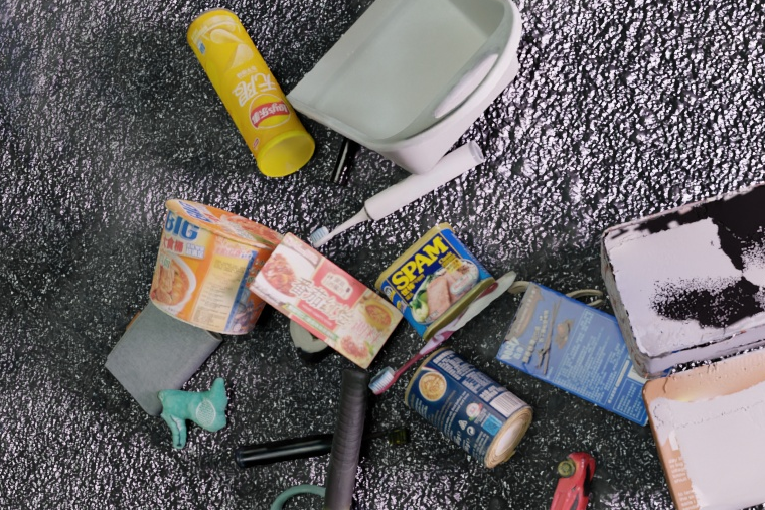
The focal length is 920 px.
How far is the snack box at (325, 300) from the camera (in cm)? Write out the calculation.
Edge pixels: (267, 258), (385, 342)
True span across the view ~ 15.5 cm
Apparent span = sqrt((385 - 267)**2 + (342 - 258)**2) = 145 px
Distance from the camera = focal length * true span / apparent span = 920 * 15.5 / 145 = 98.3 cm
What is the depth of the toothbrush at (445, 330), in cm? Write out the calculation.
Edge pixels: (371, 390), (512, 272)
True span across the view ~ 18.5 cm
Apparent span = sqrt((512 - 371)**2 + (390 - 272)**2) = 184 px
Distance from the camera = focal length * true span / apparent span = 920 * 18.5 / 184 = 92.5 cm
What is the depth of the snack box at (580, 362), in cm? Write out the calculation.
Edge pixels: (498, 349), (647, 415)
True span across the view ~ 15.7 cm
Apparent span = sqrt((647 - 498)**2 + (415 - 349)**2) = 163 px
Distance from the camera = focal length * true span / apparent span = 920 * 15.7 / 163 = 88.6 cm
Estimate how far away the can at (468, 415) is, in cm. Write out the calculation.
Edge pixels: (417, 368), (518, 443)
True span across the view ~ 12.7 cm
Apparent span = sqrt((518 - 417)**2 + (443 - 368)**2) = 126 px
Distance from the camera = focal length * true span / apparent span = 920 * 12.7 / 126 = 92.7 cm
